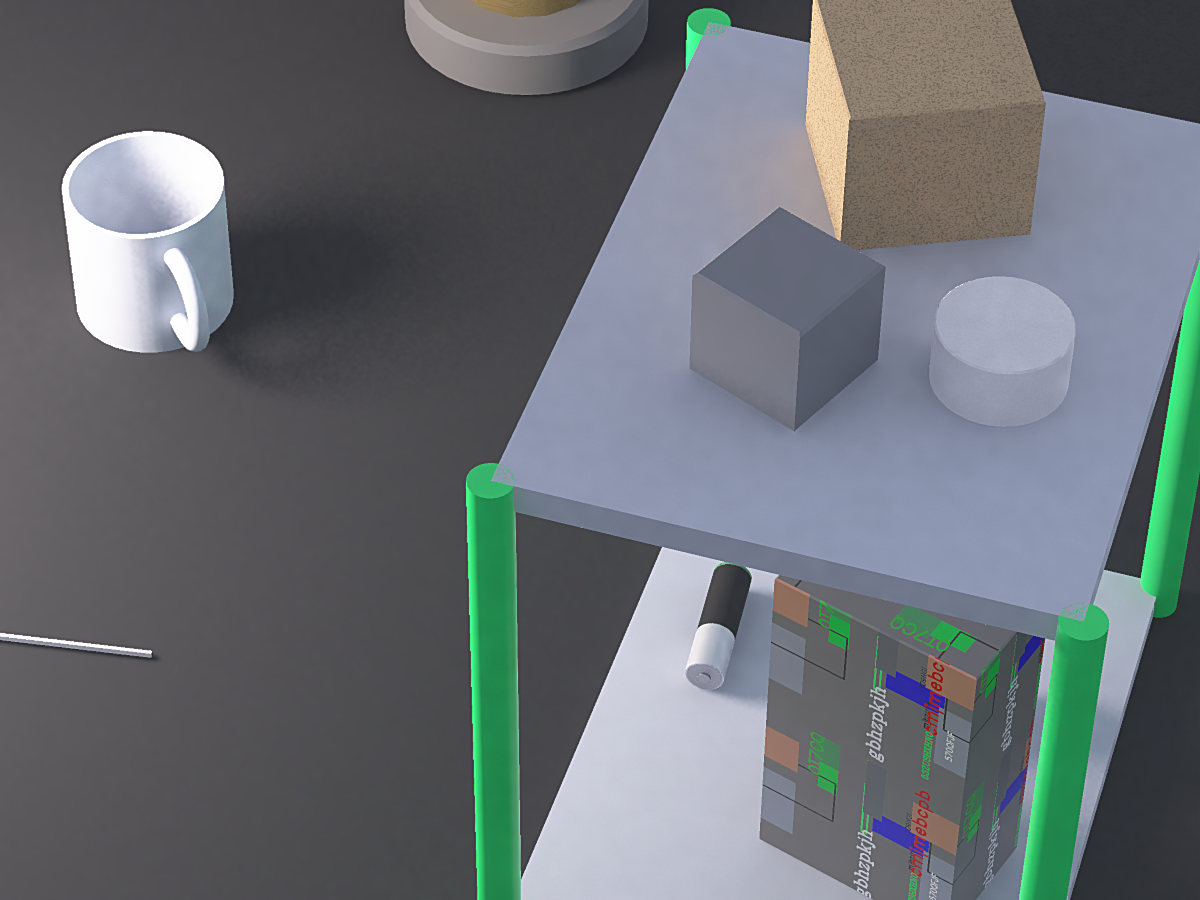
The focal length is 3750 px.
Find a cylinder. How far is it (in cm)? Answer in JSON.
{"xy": [1002, 351], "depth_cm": 143.3}
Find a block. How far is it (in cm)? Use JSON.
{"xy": [786, 317], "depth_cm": 141.3}
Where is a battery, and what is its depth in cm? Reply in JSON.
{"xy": [718, 626], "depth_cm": 172.4}
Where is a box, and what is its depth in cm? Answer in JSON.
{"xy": [895, 742], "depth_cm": 155.8}
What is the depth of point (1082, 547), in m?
1.403
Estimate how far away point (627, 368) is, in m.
1.468
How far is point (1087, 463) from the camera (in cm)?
143.3
